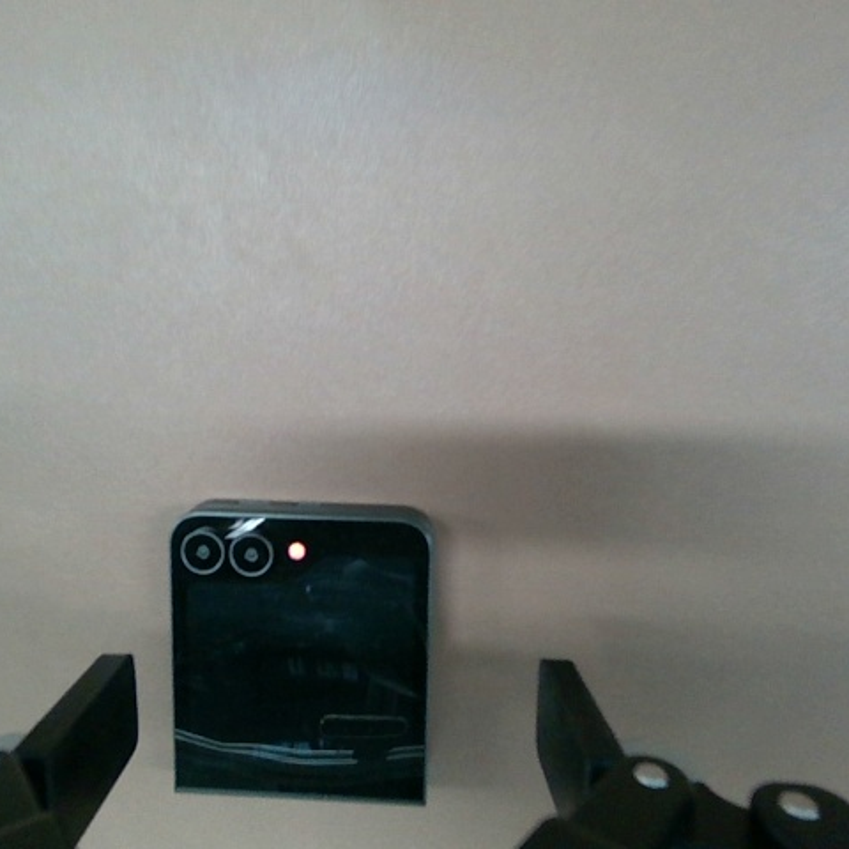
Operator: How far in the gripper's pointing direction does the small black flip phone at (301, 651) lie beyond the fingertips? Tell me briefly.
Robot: The small black flip phone at (301, 651): 2.4 cm.
